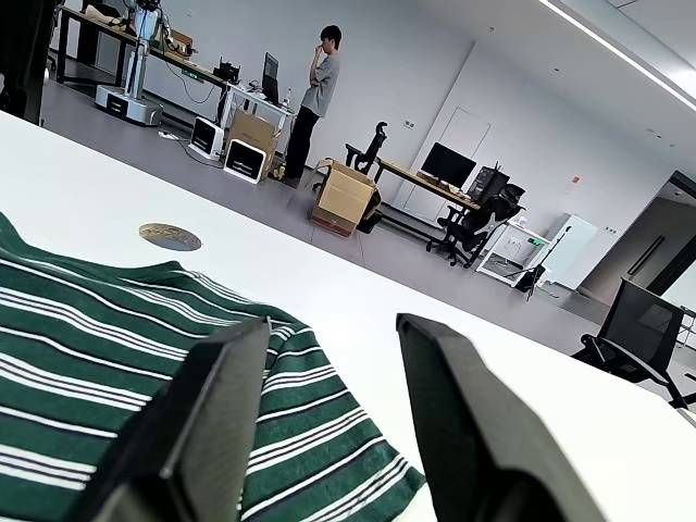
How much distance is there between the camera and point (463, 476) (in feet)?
0.203

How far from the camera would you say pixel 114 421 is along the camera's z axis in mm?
163

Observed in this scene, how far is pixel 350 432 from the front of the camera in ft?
0.731

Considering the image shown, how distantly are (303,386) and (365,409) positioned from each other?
2.08 inches

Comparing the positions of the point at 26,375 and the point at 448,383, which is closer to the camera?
the point at 448,383

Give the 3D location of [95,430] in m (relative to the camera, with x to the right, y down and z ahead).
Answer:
(-0.118, 0.068, 0.156)

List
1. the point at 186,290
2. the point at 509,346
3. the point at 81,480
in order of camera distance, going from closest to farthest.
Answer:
the point at 81,480 → the point at 186,290 → the point at 509,346

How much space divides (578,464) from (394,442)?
0.224 m

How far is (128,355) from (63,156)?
12.81 inches

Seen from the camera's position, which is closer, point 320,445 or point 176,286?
point 320,445

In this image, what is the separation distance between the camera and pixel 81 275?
0.760 feet

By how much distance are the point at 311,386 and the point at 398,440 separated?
7.4 centimetres

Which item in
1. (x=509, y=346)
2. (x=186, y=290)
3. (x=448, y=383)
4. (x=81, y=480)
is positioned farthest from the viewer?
(x=509, y=346)

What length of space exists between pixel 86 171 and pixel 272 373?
1.107 ft

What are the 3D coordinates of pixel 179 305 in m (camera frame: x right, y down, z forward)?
(-0.124, 0.014, 0.249)

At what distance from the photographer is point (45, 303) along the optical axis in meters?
0.197

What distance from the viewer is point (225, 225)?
16.39 inches

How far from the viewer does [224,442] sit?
6.8cm

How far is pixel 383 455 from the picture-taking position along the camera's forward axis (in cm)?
22.0

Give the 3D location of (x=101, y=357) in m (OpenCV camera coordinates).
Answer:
(-0.138, 0.040, 0.187)

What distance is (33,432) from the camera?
144 mm

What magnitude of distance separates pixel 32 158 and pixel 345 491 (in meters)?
0.445

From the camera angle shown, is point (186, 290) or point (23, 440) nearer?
point (23, 440)
